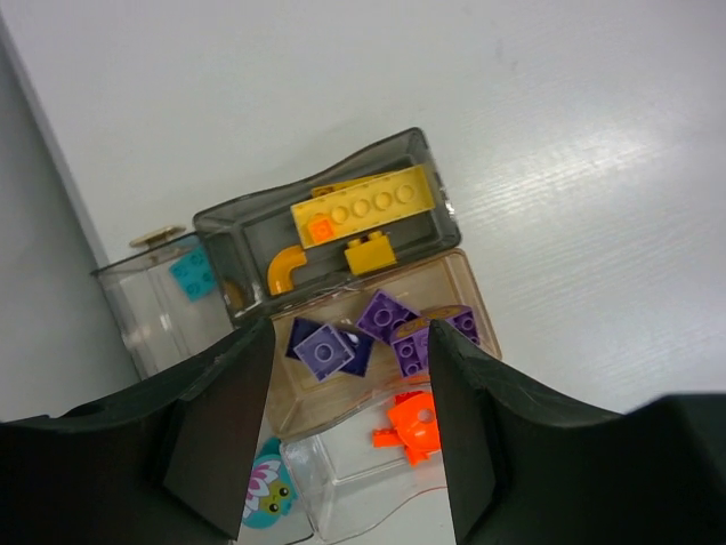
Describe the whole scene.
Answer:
Several see-through plastic bins sit together on a pale, shiny surface, holding toy bricks and other small pieces in yellow, orange, purple and blue. Two black gripper fingers reach in from the bottom of the view. Much of the surface on the right is empty.
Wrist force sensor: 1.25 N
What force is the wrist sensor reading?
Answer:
1.25 N
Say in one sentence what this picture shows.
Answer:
A gripper with two black fingers is held above clear bins of colourful toy bricks on a pale surface.
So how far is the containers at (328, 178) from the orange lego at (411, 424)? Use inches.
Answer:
About 7.5 inches, straight-line.
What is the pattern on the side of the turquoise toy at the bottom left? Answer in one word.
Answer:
Flower
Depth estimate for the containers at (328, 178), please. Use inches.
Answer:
I'd estimate 12.2 inches.
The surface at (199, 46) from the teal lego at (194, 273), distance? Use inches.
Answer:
About 7.0 inches.
